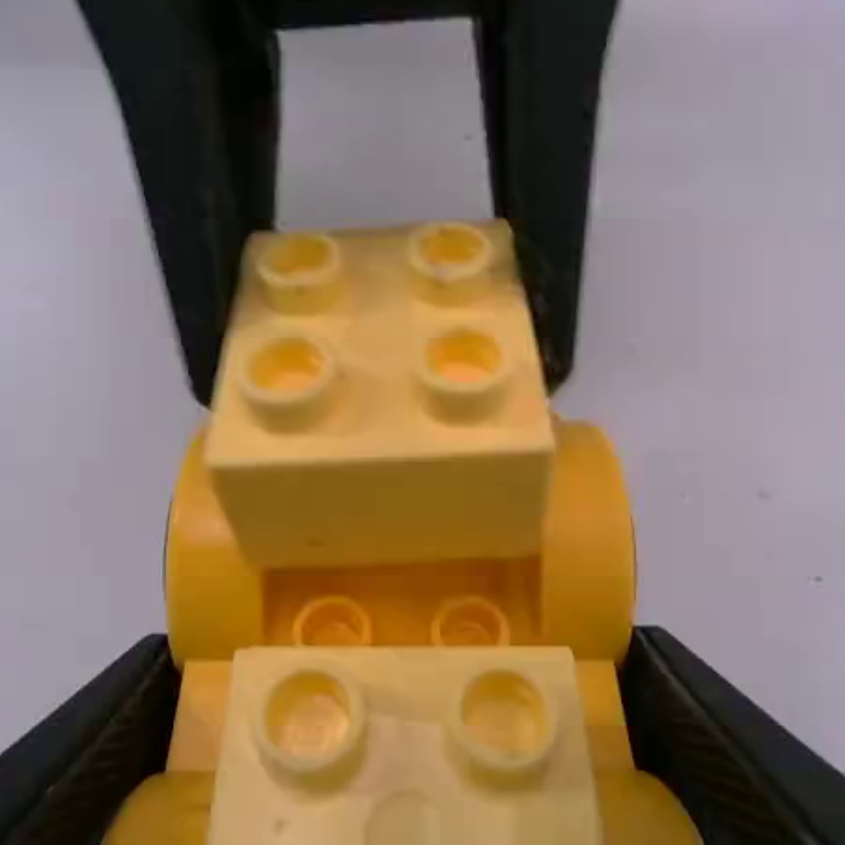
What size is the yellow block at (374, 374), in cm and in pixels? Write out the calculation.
True size ≈ 3.8 cm
Edges: (367, 232), (385, 561)
Apparent size = √((385 − 367)² + (561 − 232)²) = 329 px
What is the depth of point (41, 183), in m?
0.190
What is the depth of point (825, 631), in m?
0.112
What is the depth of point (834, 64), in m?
0.236
